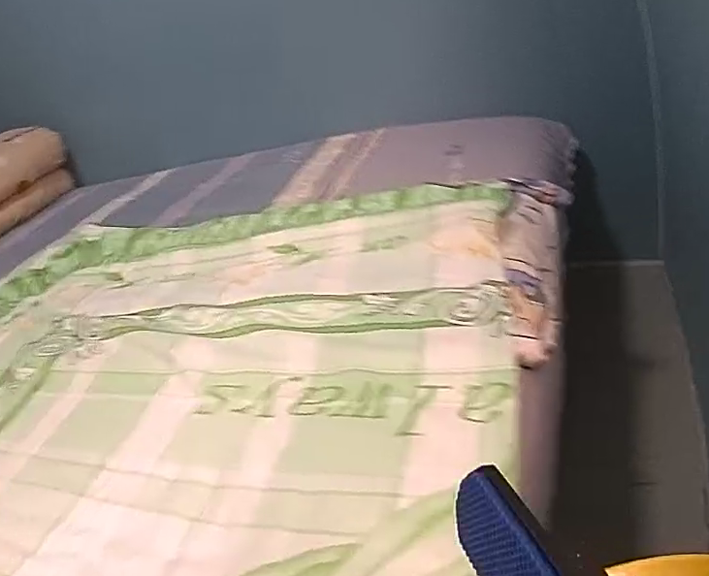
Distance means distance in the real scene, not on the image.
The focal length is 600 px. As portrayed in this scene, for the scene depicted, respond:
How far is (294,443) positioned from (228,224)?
0.65 m

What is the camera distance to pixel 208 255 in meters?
1.03

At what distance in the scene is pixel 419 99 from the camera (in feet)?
5.49

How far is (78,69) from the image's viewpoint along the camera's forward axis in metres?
1.95

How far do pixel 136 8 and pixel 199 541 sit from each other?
185.1 centimetres

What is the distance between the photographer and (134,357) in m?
0.77

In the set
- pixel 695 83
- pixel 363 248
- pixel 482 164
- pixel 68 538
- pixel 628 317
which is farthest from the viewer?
pixel 628 317

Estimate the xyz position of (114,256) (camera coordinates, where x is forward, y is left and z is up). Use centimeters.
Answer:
(117.3, 49.7, 6.8)

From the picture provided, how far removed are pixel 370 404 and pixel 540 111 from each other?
4.174ft

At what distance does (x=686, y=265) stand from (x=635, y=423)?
436 millimetres

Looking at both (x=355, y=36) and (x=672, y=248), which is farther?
(x=355, y=36)

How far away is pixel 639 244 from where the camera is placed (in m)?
1.65

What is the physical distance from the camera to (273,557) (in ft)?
1.43

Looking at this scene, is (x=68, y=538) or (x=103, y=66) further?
(x=103, y=66)

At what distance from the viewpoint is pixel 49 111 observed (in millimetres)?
2076

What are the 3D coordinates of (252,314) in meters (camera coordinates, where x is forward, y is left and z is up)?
(0.803, 0.138, -0.036)

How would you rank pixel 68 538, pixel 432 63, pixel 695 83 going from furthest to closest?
pixel 432 63 > pixel 695 83 > pixel 68 538

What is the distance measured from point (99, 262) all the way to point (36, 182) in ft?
3.44

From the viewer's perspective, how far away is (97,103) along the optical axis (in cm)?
199.6

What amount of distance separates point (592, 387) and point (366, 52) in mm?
1090

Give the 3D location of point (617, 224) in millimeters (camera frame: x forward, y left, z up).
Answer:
(1650, -792, 186)

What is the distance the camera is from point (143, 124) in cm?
198.7

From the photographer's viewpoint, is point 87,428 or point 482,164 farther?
point 482,164
